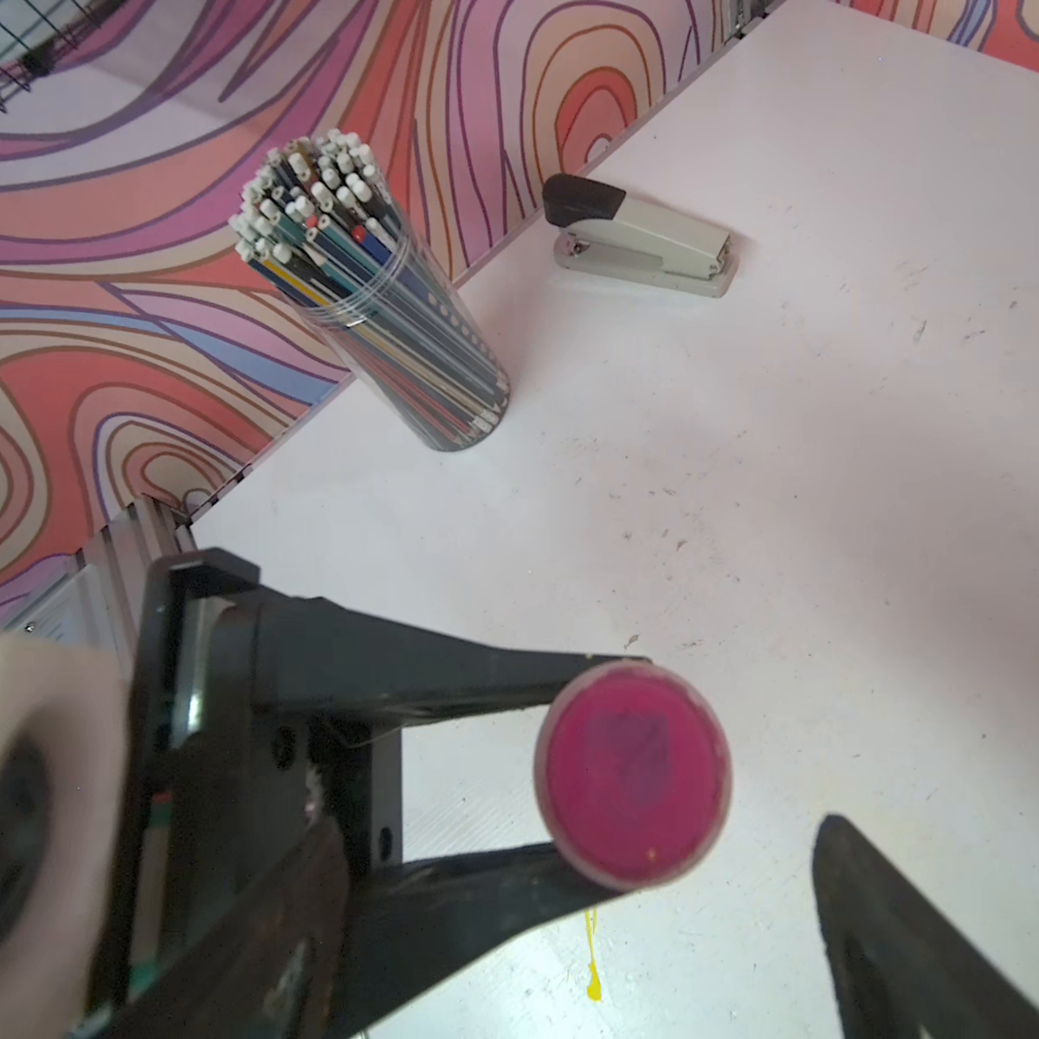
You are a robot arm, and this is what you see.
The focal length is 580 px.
What is the length of the grey stapler at its widest or tallest, whichever is longer? [millimeters] Format: JSON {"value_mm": 144}
